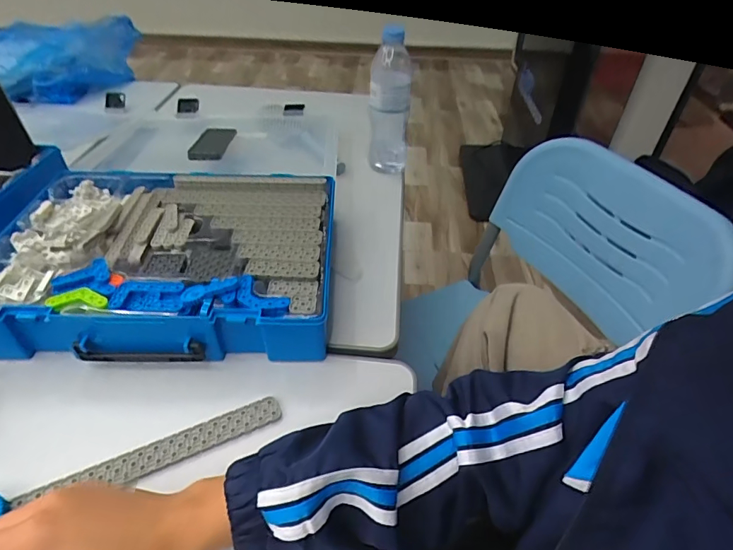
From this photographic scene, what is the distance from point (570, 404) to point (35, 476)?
42.8 centimetres

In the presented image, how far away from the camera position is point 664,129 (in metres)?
1.335

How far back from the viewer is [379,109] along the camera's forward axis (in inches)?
26.10

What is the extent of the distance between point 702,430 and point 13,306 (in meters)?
0.524

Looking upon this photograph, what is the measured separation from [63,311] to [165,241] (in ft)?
0.422

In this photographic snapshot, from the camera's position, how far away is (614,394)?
0.279 m

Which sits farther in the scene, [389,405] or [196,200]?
[196,200]

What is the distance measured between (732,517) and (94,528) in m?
0.327

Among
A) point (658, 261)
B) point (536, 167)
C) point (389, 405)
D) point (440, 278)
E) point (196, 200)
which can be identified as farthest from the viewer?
point (440, 278)

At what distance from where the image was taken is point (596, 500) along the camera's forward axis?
0.749ft

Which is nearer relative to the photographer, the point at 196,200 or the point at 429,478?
the point at 429,478

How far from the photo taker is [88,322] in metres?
0.422

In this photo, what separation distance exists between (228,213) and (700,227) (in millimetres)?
602

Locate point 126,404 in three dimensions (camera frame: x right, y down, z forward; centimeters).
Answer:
(-22.7, 12.2, 42.6)

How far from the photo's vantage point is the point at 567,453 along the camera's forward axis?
29.5cm

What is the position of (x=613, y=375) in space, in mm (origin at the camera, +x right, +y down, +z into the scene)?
(157, 64, 288)

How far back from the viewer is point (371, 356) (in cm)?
47.2

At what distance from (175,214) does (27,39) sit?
0.850m

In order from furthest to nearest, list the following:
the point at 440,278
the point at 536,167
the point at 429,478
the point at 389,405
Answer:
the point at 440,278
the point at 536,167
the point at 389,405
the point at 429,478

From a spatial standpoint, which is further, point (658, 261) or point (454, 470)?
point (658, 261)

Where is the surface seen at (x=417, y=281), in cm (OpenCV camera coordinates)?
(16.5, 2.2, 146.5)

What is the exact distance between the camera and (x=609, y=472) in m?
0.226

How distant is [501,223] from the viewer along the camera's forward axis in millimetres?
832
